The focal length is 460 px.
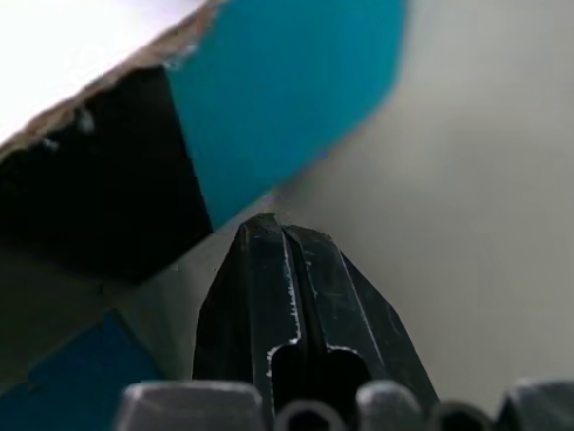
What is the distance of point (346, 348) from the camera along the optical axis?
61 mm

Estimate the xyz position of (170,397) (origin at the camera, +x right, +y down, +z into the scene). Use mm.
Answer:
(-13, 20, 49)

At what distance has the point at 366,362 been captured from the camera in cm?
6.0

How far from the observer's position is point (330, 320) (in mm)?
64

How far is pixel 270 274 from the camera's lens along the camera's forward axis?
0.069 m

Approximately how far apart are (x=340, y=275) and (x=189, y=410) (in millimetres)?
32

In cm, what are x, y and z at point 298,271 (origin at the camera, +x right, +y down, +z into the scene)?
(0.2, 0.9, 7.2)

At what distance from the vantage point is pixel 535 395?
5.5cm

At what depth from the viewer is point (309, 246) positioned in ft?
0.250

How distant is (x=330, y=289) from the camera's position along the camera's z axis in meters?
0.069

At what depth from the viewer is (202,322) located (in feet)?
0.235

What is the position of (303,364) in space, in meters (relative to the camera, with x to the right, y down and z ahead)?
(0.002, 0.020, 0.063)

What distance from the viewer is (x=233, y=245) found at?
0.074 meters
